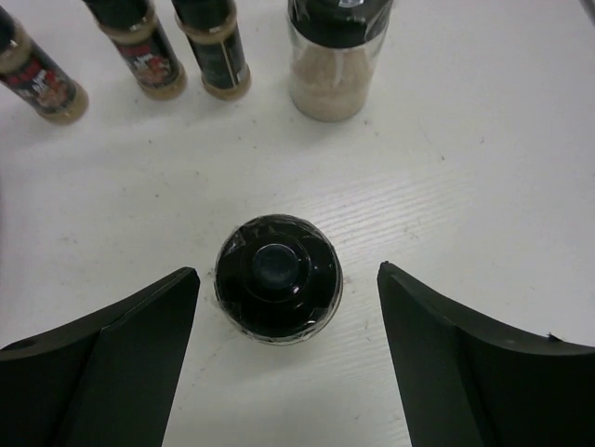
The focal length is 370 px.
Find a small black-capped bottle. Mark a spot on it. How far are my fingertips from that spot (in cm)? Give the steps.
Where the fingertips would meet: pixel (286, 274), depth ≈ 14.9 cm
Small black-capped bottle: pixel (280, 277), depth ≈ 13.5 cm
Forward = object depth − fingertip depth = 13.5 − 14.9 = -1.4 cm
Right of the fingertips ≈ -0.2 cm
Down from the fingertips ≈ -0.1 cm
Straight-line distance = √(forward² + right² + down²) = √((-1.4)² + (-0.2)² + (-0.1)²) = 1.4 cm
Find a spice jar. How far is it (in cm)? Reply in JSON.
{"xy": [337, 34], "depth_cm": 20.6}
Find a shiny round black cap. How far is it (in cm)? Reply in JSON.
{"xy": [116, 14], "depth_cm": 21.9}
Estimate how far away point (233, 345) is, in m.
0.257
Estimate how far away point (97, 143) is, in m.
0.295
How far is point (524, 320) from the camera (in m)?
0.260
